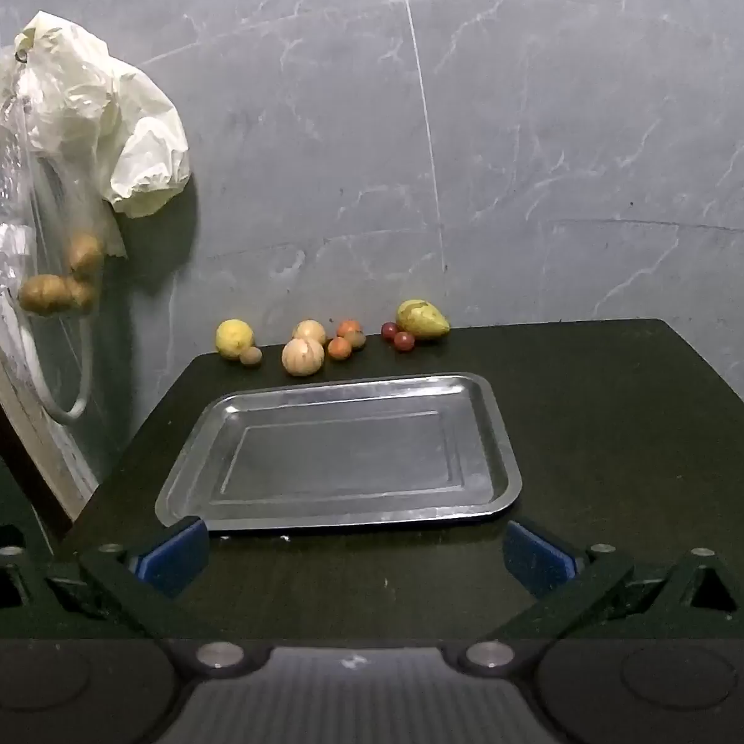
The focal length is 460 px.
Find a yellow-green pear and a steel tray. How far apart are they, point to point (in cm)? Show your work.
Yellow-green pear: pixel (421, 318), depth: about 52.1 cm
Steel tray: pixel (501, 469), depth: about 32.1 cm
Offset across the image: about 15.2 cm
Depth offset = 52.1 - 32.1 = 20.0 cm
Straight-line distance = sqrt(offset across the image^2 + depth offset^2) = sqrt(15.2^2 + 20.0^2) = 25.1 cm
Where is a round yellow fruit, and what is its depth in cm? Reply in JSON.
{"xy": [234, 337], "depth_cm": 57.8}
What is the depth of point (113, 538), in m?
0.32
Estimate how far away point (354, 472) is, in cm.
35.0
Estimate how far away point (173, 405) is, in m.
0.52
